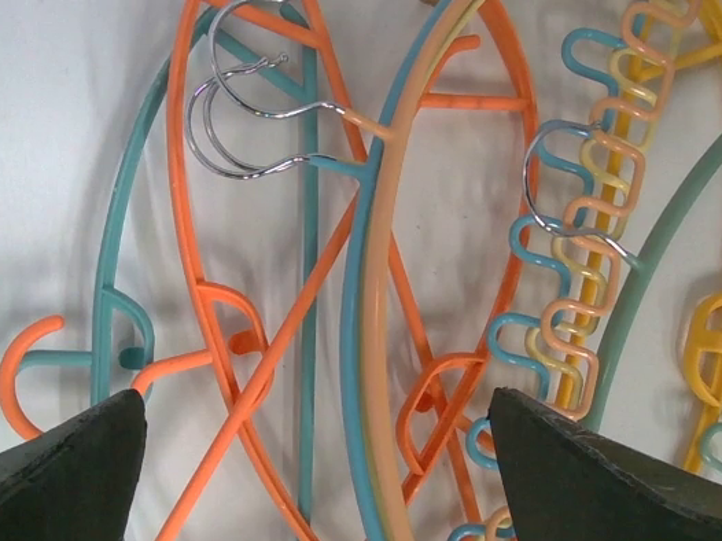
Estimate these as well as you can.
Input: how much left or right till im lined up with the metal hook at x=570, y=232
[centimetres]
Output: 11.1 cm right
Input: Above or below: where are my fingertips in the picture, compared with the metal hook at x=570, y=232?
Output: below
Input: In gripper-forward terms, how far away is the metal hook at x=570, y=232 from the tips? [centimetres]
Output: 11.8 cm
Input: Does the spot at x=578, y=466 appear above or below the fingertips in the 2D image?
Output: below
